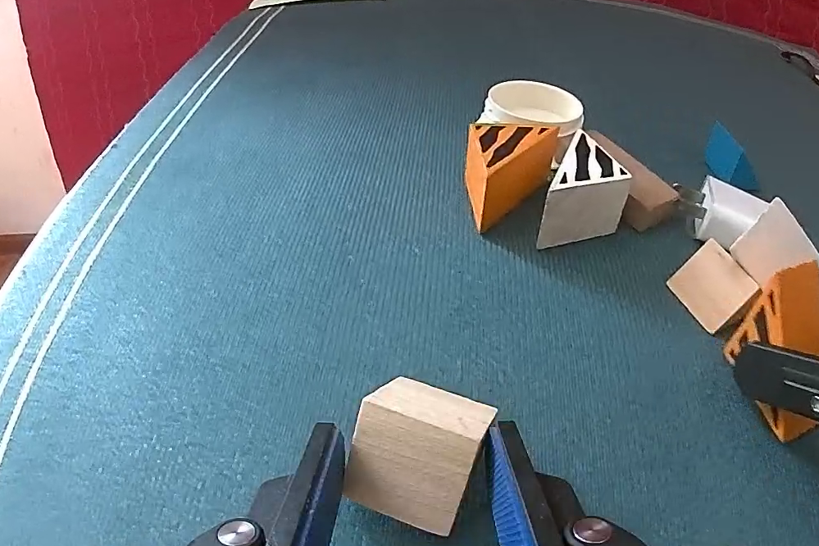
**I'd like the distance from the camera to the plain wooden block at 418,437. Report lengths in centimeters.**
Roughly 11.4 cm.

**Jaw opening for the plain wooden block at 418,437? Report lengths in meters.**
Around 0.029 m across.

